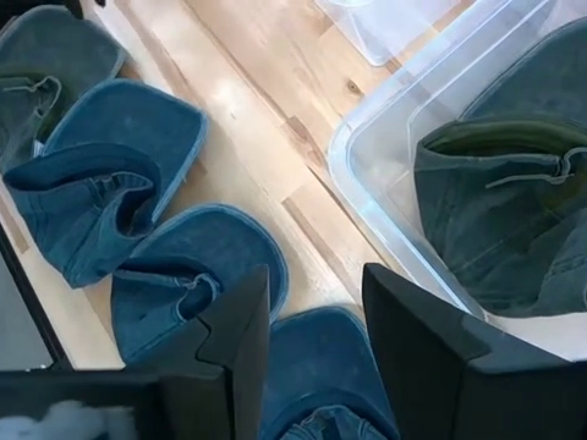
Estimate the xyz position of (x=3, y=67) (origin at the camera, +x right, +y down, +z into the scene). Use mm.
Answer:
(-363, -190, 485)

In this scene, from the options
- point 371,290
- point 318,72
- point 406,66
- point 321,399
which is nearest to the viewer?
point 371,290

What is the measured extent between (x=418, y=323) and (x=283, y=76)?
385mm

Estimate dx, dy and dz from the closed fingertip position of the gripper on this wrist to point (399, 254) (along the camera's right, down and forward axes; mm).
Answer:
(51, 1, 117)

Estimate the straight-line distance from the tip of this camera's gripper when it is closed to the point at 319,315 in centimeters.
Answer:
25.8

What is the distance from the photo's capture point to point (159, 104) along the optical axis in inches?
17.08

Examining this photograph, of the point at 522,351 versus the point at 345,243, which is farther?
the point at 345,243

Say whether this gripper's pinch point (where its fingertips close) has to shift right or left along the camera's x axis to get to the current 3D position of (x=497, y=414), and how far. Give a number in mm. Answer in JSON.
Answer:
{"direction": "right", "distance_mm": 18}

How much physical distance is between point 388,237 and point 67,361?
1.392 ft

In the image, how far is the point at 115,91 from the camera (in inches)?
16.81

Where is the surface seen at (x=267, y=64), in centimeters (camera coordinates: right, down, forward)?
(-2.8, -16.6, 42.4)

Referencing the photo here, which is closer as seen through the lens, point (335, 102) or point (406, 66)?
point (406, 66)

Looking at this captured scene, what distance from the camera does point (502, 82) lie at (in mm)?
298

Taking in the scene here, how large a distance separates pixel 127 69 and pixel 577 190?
0.48 metres

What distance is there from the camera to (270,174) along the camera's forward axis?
411 millimetres

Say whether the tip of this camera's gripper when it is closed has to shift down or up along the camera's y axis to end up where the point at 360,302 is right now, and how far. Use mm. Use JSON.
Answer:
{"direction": "down", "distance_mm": 58}

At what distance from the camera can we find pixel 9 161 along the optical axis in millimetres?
494

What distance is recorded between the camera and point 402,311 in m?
0.08

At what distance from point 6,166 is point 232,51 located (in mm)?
326

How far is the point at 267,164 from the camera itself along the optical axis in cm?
41.3

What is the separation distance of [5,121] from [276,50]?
365 mm

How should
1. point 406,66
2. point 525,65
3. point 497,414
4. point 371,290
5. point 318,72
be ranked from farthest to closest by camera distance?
1. point 318,72
2. point 525,65
3. point 406,66
4. point 371,290
5. point 497,414

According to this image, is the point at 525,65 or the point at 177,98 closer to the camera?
the point at 525,65

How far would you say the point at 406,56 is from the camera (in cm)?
38.1

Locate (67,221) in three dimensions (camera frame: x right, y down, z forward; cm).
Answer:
(-25.5, 0.2, 44.3)

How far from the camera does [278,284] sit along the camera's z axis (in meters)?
0.37

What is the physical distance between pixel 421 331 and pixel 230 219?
30.9 cm
